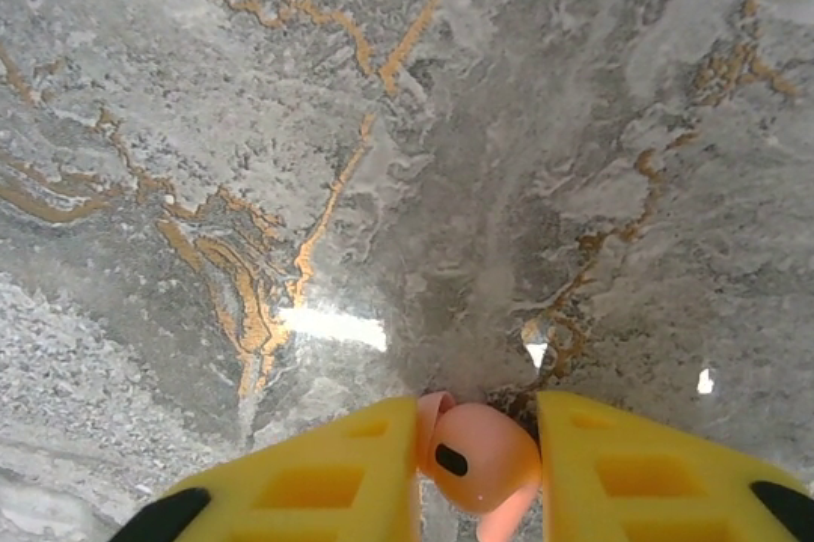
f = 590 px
Between the pink earbud at (x=478, y=458) and the bare tabletop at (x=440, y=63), what's the distance? Answer in cm. Answer in JSON.
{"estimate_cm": 5.6}
Judging by the image, how wide do you think the pink earbud is? Answer in cm. Answer in JSON.
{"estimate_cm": 1.5}
